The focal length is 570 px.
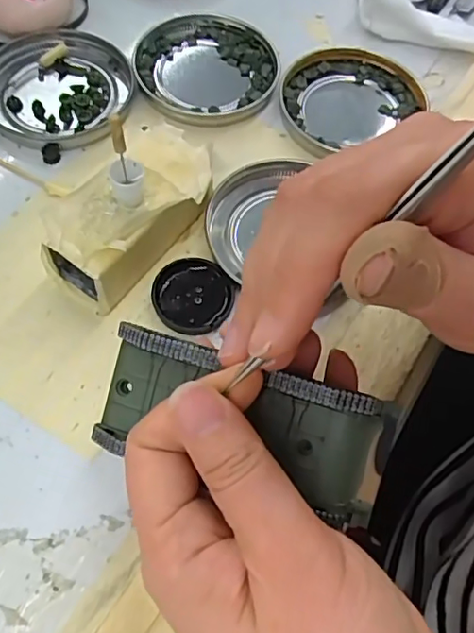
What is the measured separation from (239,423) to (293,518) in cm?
2.9

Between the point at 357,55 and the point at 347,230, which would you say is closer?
the point at 347,230

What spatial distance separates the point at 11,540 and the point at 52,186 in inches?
6.39

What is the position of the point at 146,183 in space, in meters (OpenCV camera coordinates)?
(-0.039, -0.057, 0.245)

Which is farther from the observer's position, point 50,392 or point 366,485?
point 50,392

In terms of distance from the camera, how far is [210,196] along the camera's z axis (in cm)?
27.3

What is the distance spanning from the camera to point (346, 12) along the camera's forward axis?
0.376 meters

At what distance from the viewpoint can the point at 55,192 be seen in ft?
0.909

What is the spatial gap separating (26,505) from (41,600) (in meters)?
0.034

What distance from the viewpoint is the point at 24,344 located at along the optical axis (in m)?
0.242

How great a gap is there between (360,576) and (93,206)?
0.562 ft

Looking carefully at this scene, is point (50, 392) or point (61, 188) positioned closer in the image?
point (50, 392)

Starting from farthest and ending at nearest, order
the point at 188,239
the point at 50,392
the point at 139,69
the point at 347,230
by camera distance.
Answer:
the point at 139,69 → the point at 188,239 → the point at 50,392 → the point at 347,230

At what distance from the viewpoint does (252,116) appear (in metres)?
0.309

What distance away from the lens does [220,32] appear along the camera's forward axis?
13.21 inches

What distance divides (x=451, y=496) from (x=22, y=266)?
0.908ft

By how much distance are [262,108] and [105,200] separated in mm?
119

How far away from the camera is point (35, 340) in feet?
0.798

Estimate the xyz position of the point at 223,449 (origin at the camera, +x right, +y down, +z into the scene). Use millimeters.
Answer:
(-4, 37, 158)

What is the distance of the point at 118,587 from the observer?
0.664ft

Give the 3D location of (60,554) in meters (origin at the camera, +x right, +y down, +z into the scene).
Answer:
(-0.065, 0.087, 0.206)

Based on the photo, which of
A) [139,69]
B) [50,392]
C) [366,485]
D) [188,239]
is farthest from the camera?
[139,69]

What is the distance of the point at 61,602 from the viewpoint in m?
0.199
